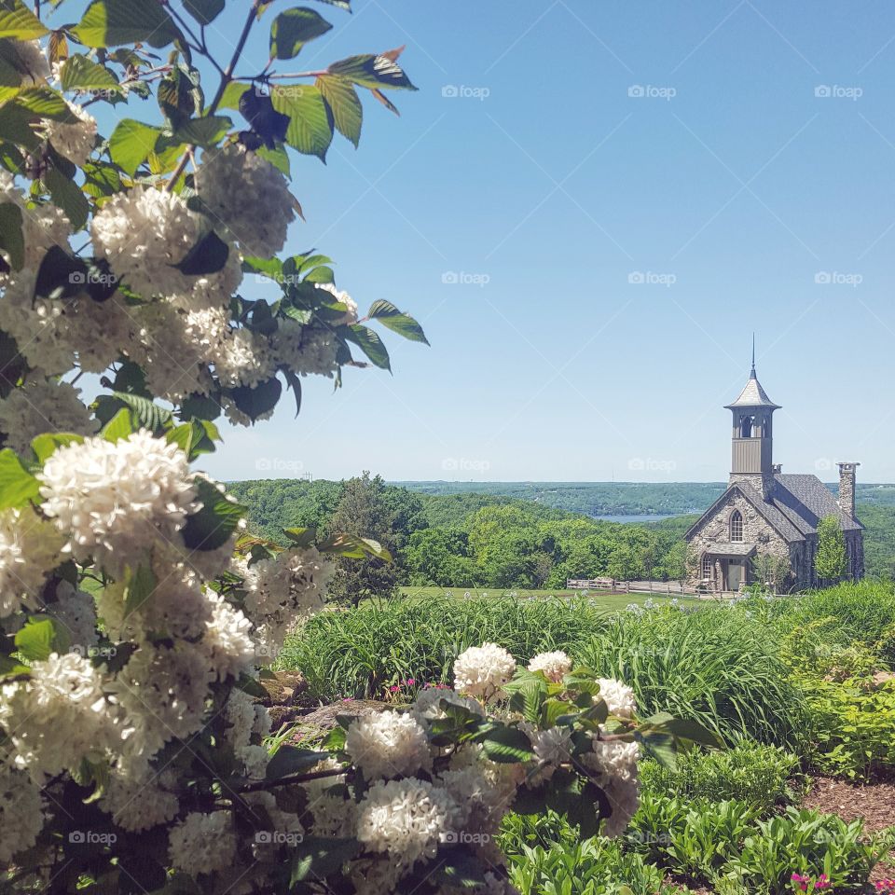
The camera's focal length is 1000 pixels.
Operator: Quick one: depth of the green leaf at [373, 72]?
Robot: 74.6 centimeters
